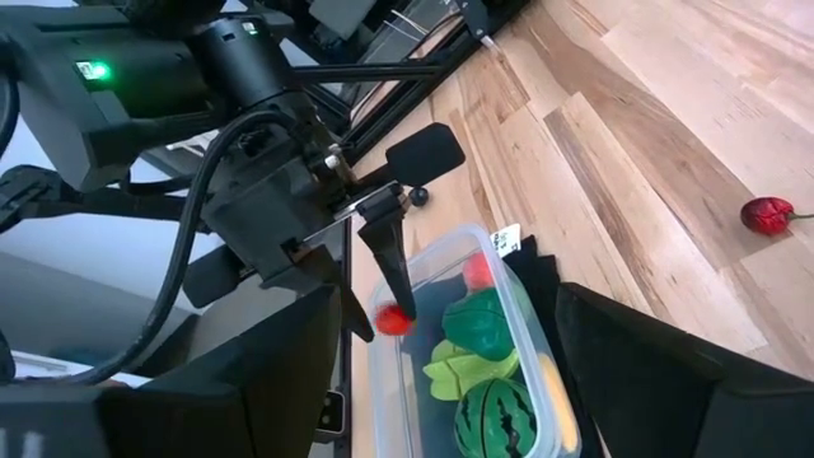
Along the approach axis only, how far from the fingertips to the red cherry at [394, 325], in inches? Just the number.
4.5
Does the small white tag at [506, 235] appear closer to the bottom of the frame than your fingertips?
no
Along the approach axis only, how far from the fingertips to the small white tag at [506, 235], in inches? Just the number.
10.4
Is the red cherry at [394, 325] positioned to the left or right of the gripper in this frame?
left
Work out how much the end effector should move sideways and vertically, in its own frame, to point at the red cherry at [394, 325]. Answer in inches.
left: 0.9 / down: 3.3
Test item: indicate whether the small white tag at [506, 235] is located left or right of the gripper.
right
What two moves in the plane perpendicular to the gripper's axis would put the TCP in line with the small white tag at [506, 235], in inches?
right: 2.9 / down: 3.4
